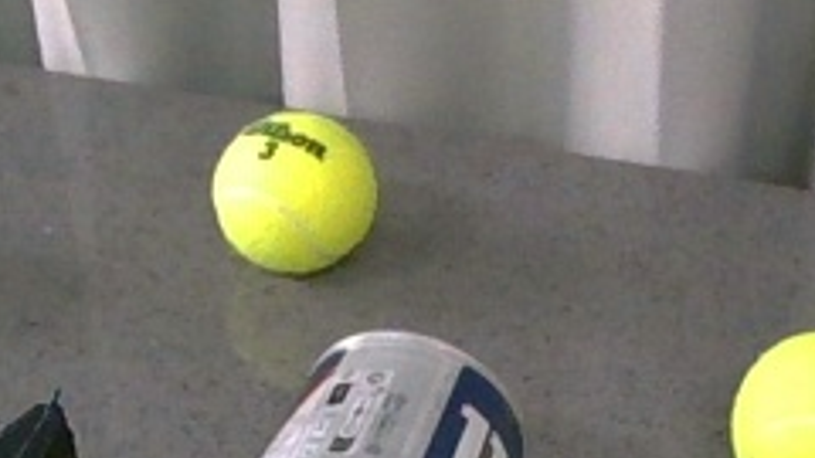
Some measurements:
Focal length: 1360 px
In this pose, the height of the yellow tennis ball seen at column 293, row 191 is 7 centimeters.
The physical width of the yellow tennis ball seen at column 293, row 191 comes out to 7 centimeters.
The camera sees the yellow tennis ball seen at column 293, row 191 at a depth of 55 centimeters.
